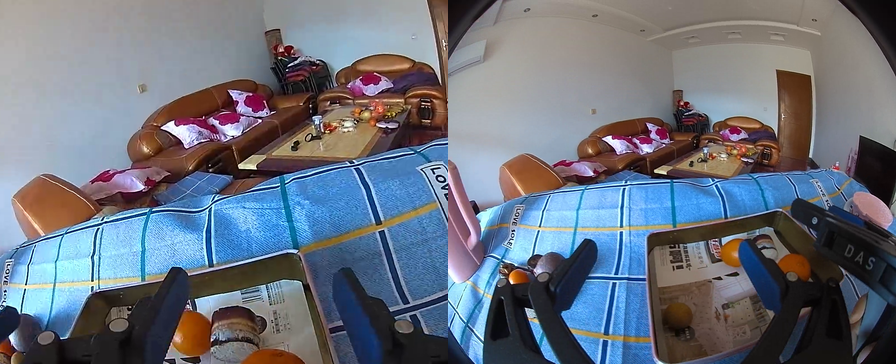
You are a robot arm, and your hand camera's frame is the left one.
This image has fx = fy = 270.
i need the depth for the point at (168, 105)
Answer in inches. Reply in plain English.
The camera sees the point at (168, 105) at a depth of 103.3 in.

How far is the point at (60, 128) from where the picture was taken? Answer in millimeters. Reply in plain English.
Along the camera's viewing axis, the point at (60, 128) is 2025 mm out.

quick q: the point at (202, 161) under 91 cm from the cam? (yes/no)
No.

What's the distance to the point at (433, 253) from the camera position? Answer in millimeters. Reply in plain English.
The z-distance from the camera to the point at (433, 253) is 166 mm.

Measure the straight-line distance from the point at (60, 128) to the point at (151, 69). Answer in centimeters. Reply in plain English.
From the point at (60, 128) to the point at (151, 69) it is 115.3 cm.

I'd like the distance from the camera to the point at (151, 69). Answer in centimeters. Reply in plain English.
From the viewpoint of this photo, the point at (151, 69) is 264.0 cm away.

